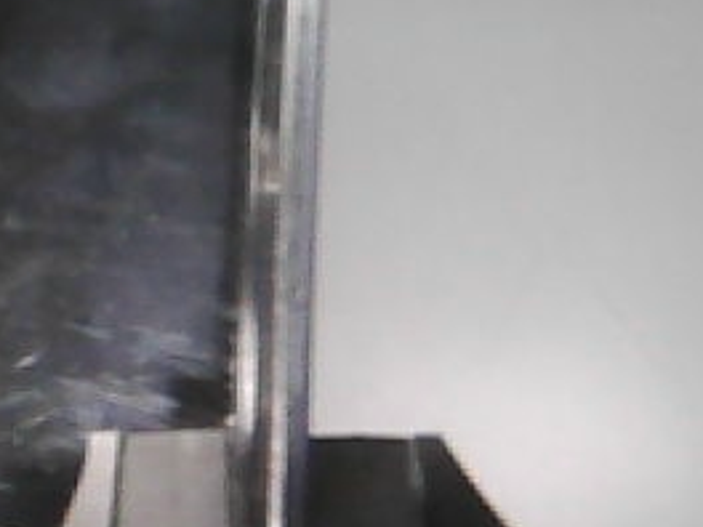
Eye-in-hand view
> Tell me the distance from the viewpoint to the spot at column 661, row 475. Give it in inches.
45.8 in from the camera.
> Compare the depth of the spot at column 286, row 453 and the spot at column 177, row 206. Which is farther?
Looks like the spot at column 177, row 206.
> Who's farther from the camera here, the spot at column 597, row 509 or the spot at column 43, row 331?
The spot at column 597, row 509 is further.
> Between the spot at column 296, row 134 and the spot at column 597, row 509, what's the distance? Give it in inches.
They're about 44.0 in apart.
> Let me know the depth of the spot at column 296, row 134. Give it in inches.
That's 6.1 in.
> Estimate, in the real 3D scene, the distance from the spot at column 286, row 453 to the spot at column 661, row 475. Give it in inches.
Best guess: 43.1 in.
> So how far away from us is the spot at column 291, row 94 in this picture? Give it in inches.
Roughly 6.4 in from the viewpoint.
